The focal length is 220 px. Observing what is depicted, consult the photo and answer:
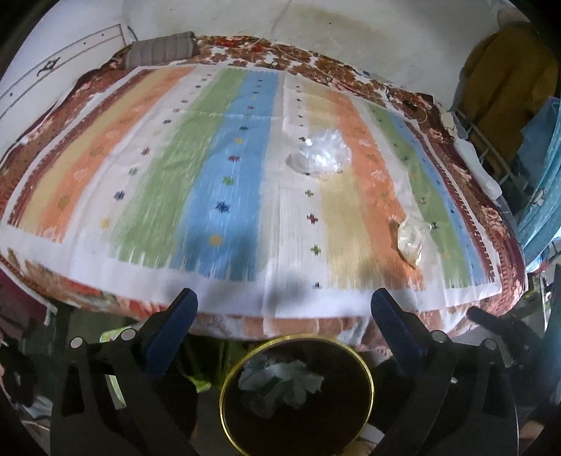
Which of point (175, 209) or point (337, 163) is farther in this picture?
point (337, 163)

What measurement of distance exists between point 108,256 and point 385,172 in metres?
0.604

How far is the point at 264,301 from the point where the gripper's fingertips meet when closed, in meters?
0.145

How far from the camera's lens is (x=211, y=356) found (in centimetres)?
59.2

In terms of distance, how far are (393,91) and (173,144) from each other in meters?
1.104

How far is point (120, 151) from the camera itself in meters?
0.329

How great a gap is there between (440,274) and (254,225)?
0.388 m

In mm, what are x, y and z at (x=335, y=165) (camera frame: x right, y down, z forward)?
(98, -125, 384)

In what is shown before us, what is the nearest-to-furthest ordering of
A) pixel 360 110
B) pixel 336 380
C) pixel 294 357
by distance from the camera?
1. pixel 336 380
2. pixel 294 357
3. pixel 360 110

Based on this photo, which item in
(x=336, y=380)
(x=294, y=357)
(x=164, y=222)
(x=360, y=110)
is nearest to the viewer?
(x=164, y=222)

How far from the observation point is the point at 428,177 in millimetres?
554

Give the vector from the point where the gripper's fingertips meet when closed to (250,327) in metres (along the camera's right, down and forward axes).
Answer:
(-0.044, 0.092, 0.135)

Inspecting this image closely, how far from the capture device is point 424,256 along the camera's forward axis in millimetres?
375

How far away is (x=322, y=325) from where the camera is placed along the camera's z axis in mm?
281

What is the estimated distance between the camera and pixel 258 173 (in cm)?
37.6

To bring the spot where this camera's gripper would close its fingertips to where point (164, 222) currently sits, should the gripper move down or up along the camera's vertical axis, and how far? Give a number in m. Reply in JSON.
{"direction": "up", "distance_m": 0.048}

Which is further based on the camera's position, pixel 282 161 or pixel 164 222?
pixel 282 161

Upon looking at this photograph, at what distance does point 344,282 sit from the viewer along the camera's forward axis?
0.299m

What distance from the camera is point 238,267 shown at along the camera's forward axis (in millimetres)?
275

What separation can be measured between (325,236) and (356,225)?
0.244 ft

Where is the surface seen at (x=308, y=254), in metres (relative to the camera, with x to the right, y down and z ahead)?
(0.035, 0.033, 0.306)

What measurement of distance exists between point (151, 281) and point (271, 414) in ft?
1.329

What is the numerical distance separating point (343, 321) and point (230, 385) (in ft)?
0.620

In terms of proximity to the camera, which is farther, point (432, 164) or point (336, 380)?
point (432, 164)

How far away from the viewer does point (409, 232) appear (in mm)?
346

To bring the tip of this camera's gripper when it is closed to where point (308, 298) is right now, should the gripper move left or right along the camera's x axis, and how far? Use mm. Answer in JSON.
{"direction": "right", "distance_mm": 33}

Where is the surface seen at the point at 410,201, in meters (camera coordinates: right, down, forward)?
(0.312, -0.075, 0.461)
